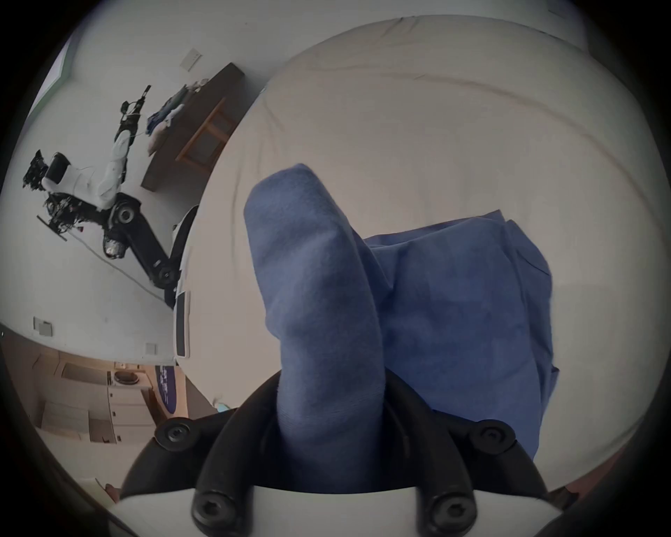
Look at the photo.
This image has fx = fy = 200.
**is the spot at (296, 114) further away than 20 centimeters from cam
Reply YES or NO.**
YES.

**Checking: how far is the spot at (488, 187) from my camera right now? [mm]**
That's 143 millimeters.

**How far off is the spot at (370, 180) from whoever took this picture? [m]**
It's 0.206 meters away.

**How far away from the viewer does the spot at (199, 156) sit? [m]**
It's about 0.890 meters away.

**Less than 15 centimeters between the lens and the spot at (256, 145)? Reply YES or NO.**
NO.

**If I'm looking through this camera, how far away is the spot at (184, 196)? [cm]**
128.3 centimeters, roughly.

